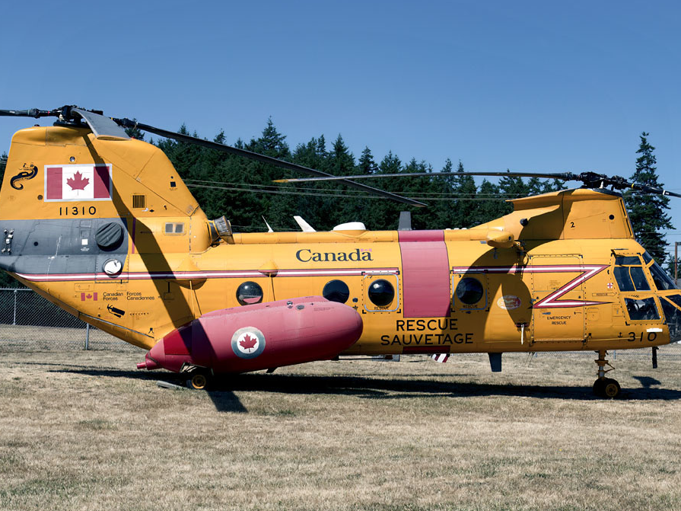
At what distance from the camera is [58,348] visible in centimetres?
2464

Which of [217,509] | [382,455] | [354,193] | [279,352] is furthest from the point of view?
[354,193]

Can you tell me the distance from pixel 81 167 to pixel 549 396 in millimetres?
11694

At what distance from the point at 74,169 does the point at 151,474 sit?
10.1 m

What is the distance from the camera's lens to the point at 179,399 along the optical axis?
1366 centimetres

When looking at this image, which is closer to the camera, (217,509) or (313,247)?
(217,509)

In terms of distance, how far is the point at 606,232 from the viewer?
16161 millimetres

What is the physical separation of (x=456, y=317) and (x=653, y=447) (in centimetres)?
597

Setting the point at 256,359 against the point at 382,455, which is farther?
the point at 256,359

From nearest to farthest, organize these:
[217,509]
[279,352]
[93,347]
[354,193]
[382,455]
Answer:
[217,509]
[382,455]
[279,352]
[93,347]
[354,193]

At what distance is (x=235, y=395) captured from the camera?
14.4 m

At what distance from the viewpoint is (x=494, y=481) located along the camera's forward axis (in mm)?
7849

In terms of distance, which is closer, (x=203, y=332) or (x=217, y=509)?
(x=217, y=509)

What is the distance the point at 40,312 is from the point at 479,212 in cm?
4284

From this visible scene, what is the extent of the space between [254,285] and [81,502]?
355 inches

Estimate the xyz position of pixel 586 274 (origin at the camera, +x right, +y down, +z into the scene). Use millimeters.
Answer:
(5391, 418, 15576)

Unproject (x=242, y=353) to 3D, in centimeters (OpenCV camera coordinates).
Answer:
(-200, 200, 1450)

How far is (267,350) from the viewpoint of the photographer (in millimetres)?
14449

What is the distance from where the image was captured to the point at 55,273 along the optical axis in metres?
15.9

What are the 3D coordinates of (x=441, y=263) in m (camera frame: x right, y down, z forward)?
(2.24, 0.17, 15.74)

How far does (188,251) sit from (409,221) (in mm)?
5399

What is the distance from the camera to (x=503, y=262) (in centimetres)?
1574

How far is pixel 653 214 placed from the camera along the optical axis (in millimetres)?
73576
